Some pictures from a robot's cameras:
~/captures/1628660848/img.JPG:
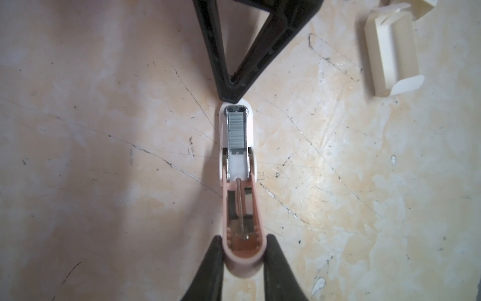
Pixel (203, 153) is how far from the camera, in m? I'd estimate 0.15 metres.
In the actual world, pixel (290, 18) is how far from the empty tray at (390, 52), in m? Estimated: 0.13 metres.
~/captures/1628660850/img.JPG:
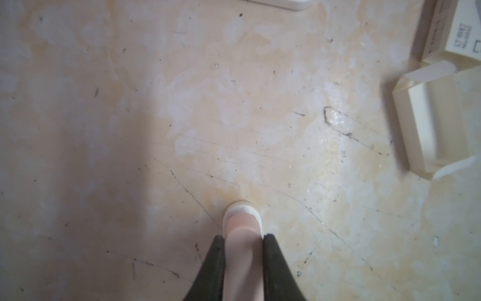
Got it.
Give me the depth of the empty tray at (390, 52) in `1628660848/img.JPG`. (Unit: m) I'd estimate 0.15 metres.
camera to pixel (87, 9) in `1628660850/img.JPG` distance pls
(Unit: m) Looks like 0.12 metres.
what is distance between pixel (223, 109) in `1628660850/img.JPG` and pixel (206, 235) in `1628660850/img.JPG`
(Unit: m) Best guess: 0.09 metres.
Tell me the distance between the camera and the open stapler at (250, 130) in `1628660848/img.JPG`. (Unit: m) Around 0.15 metres.
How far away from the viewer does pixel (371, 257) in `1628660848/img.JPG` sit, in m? Depth: 0.16 metres.
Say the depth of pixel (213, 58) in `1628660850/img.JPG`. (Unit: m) It's roughly 0.12 metres from the lens.
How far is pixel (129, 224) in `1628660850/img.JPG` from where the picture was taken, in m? Roughly 0.13 metres from the viewpoint.
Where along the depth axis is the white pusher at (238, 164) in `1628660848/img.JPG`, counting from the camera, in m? Around 0.13 metres.
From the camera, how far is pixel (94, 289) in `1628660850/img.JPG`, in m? Close to 0.13 metres.
